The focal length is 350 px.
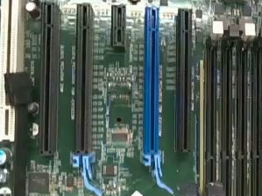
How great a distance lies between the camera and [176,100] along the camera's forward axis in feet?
0.712

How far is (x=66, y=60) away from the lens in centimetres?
22.0

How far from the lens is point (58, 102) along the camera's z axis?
0.219m

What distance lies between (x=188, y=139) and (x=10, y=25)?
0.124 meters

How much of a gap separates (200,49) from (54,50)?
0.296 feet

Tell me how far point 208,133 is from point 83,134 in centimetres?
7.7

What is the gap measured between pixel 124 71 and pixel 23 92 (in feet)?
0.194

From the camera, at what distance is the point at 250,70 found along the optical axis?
0.716 feet

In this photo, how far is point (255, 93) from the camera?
0.218m

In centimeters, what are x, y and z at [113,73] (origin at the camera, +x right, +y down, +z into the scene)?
(-1.0, -1.6, 22.0)

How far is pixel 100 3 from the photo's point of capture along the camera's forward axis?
0.721 ft

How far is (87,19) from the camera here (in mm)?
211

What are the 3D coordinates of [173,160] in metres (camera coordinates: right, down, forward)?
(0.027, 0.040, 0.220)

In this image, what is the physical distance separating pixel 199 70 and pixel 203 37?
0.88 inches

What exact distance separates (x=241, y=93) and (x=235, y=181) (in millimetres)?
57

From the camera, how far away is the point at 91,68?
216mm

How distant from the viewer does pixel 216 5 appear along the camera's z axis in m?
0.219

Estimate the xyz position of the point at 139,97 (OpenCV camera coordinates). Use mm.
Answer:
(6, 0, 220)
